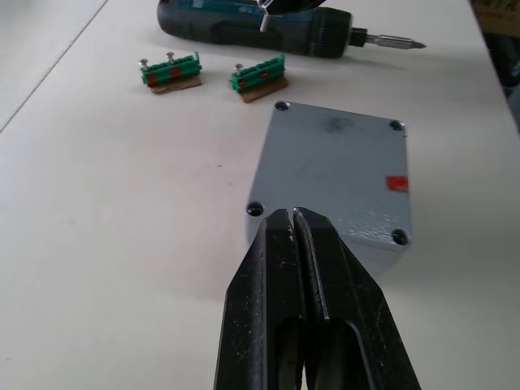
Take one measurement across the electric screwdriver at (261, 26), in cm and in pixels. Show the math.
Physical span ~ 22.7 cm
Opposite edges: (157, 17), (413, 40)
Apparent span = sqrt((413 - 157)**2 + (40 - 17)**2) = 257 px
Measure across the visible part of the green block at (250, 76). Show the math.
Physical span ~ 4.6 cm
Opposite edges: (232, 84), (283, 64)
Apparent span = sqrt((283 - 232)**2 + (84 - 64)**2) = 55 px
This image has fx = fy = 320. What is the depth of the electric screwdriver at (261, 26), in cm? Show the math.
Distance = focal length * physical span / apparent span = 320 * 22.7 / 257 = 28.3 cm
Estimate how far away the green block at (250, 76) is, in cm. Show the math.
Distance = focal length * physical span / apparent span = 320 * 4.6 / 55 = 26.8 cm
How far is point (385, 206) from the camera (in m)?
0.14
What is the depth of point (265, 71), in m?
0.26
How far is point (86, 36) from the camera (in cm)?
30.5
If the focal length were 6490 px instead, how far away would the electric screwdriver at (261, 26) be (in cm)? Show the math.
Distance = focal length * physical span / apparent span = 6490 * 22.7 / 257 = 573.2 cm
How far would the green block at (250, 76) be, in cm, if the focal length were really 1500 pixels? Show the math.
Distance = focal length * physical span / apparent span = 1500 * 4.6 / 55 = 125.5 cm
